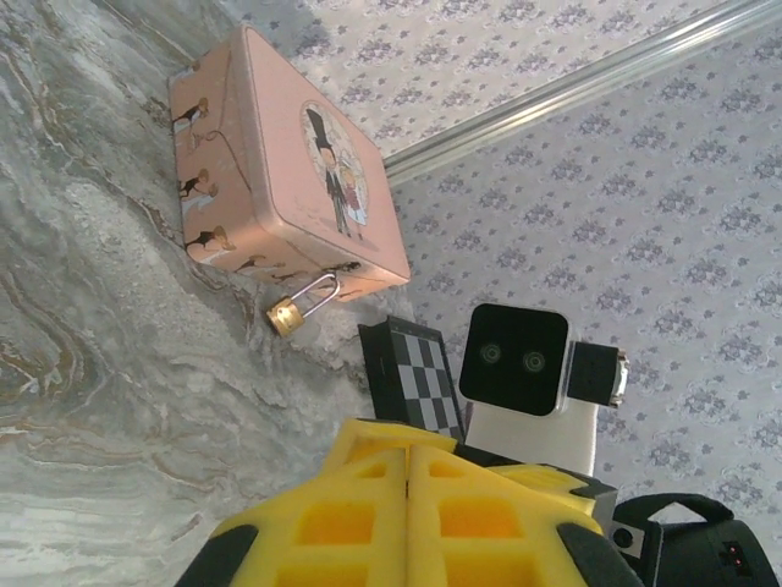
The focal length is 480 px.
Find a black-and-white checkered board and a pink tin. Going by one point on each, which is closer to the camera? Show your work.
Black-and-white checkered board: pixel (430, 402), depth ≈ 59.9 cm
Pink tin: pixel (286, 195), depth ≈ 34.9 cm
Depths: 34.9 < 59.9
Closer to the camera: pink tin
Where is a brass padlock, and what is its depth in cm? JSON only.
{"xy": [286, 317], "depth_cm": 42.0}
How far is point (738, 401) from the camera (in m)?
0.626
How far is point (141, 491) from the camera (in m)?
0.270
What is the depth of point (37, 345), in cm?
24.4
